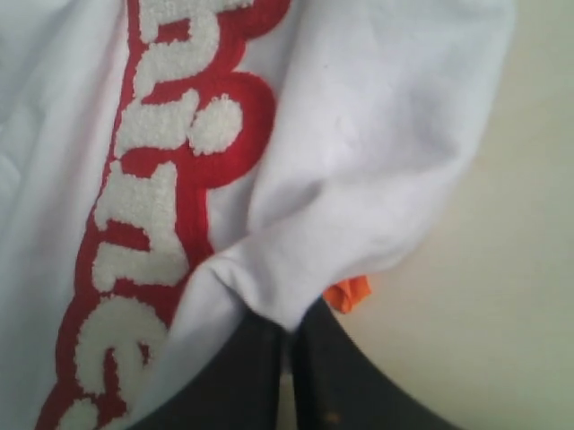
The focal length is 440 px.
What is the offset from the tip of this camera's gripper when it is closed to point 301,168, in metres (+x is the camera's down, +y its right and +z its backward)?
(-0.040, 0.005, -0.005)

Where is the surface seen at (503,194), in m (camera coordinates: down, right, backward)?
(-0.001, 0.060, -0.124)

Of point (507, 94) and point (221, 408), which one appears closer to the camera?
point (221, 408)

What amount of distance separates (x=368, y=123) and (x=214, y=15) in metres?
0.079

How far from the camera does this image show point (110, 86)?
192 mm

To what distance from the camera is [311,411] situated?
0.239 ft

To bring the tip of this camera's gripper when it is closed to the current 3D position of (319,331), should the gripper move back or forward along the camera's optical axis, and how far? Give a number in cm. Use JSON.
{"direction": "back", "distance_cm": 2.8}

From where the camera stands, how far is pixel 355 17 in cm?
13.0

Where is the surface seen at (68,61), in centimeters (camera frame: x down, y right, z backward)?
(-5.9, -9.4, -19.2)

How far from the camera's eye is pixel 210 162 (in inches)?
6.10

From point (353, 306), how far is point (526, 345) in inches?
1.83

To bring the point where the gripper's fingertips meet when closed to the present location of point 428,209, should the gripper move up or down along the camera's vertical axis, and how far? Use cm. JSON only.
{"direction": "up", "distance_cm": 2.9}

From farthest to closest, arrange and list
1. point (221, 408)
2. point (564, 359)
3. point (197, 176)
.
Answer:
point (197, 176) → point (564, 359) → point (221, 408)

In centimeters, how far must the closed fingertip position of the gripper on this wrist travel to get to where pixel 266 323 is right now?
2.6

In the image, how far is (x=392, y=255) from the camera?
123 mm

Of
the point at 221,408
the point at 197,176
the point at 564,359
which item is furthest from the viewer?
the point at 197,176

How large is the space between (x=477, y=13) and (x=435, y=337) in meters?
0.089

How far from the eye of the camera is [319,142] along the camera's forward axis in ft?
0.414

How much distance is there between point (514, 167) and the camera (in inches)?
4.85

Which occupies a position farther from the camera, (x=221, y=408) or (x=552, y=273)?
(x=552, y=273)

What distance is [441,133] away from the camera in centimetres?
11.9

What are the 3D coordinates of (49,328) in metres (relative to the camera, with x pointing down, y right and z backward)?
(0.054, -0.099, -0.187)

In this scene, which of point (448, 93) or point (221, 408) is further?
point (448, 93)

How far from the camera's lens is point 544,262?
0.117 m

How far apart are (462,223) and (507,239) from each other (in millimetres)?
12

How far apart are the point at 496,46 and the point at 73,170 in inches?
6.57

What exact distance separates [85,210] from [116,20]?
83 millimetres
